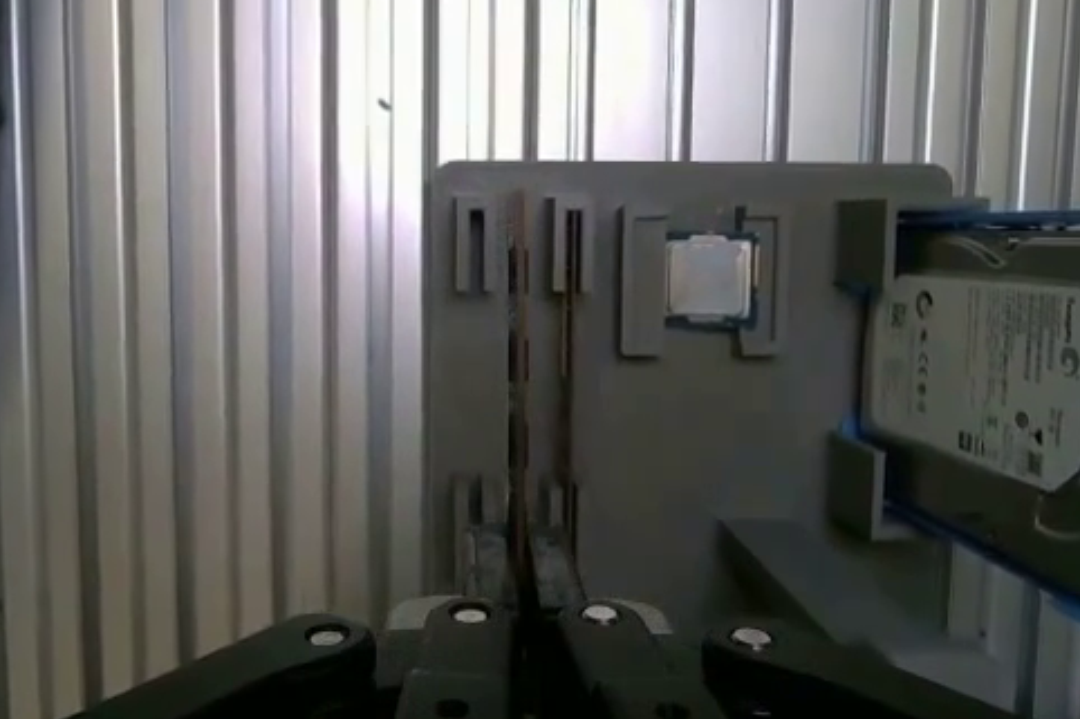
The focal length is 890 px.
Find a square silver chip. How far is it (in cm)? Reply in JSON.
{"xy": [711, 281], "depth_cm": 34.0}
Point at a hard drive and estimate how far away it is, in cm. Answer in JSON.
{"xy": [998, 361], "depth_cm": 26.7}
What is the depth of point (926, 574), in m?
0.365
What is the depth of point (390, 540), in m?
0.363
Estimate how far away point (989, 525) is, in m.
0.272
